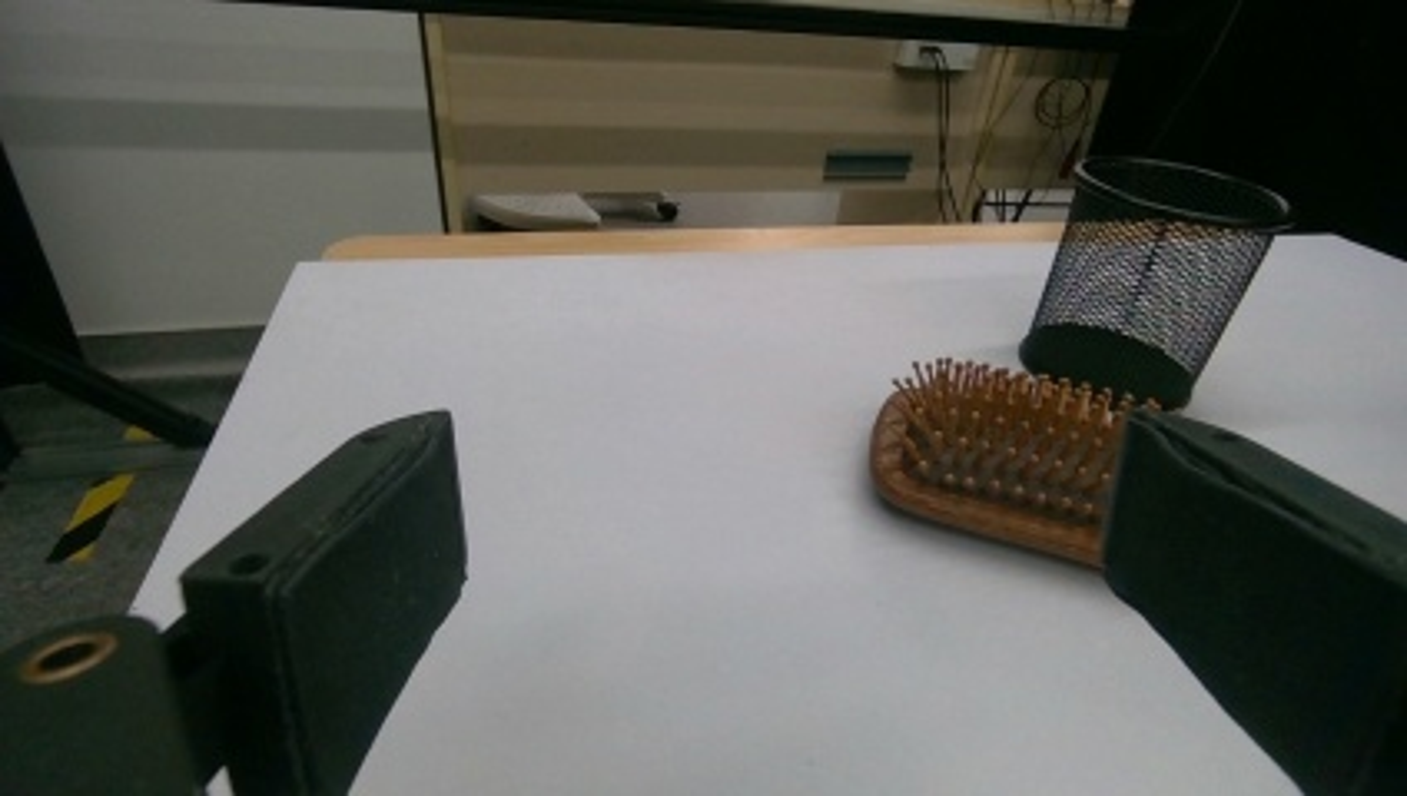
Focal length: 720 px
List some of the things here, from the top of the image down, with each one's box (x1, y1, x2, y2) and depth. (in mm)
black mesh pen holder: [1019, 156, 1291, 408], 303 mm
brown wooden hairbrush: [869, 358, 1135, 567], 258 mm

